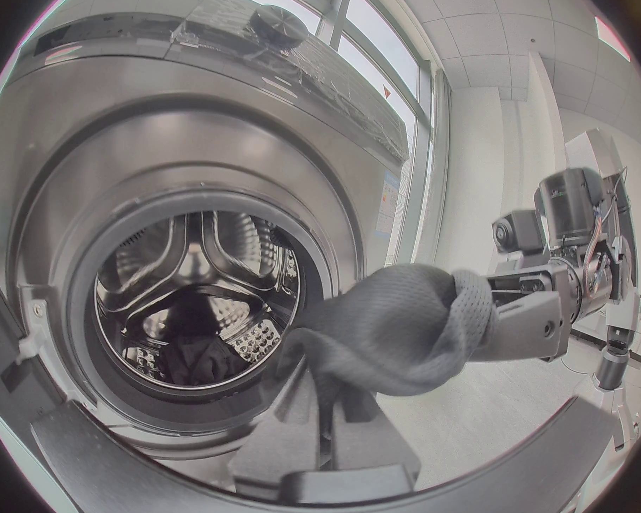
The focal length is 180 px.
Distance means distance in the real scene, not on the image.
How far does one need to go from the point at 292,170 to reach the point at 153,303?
1.448ft

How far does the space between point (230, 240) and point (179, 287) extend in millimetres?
170

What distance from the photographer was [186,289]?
383 millimetres

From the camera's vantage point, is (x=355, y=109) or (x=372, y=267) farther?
(x=372, y=267)

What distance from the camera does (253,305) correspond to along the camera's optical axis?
0.537m

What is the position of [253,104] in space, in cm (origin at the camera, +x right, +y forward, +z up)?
(-5.8, 12.5, 13.2)

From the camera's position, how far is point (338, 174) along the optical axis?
21.5 centimetres

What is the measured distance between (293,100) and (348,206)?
14.6 cm

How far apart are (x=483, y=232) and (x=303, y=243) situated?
2454mm

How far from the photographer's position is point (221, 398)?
9.15 inches

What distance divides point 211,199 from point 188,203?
1.9cm

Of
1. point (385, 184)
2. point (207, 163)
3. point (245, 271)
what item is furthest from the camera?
point (245, 271)

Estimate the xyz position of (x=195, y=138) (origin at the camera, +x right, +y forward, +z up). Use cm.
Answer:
(-9.8, 11.1, 9.3)

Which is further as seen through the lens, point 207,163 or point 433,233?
point 433,233

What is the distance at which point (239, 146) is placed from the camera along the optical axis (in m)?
0.136

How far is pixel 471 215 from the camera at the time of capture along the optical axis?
1.779 meters

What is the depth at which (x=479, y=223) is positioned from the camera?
1.724m

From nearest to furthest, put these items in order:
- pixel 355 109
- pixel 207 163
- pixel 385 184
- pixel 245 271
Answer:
pixel 207 163 < pixel 355 109 < pixel 385 184 < pixel 245 271

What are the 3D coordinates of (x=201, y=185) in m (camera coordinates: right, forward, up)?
(-0.096, 0.126, 0.058)

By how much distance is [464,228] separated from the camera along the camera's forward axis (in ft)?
6.050

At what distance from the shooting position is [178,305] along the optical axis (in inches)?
15.32

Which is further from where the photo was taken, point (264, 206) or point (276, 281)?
point (276, 281)

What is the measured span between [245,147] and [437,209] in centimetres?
230.0
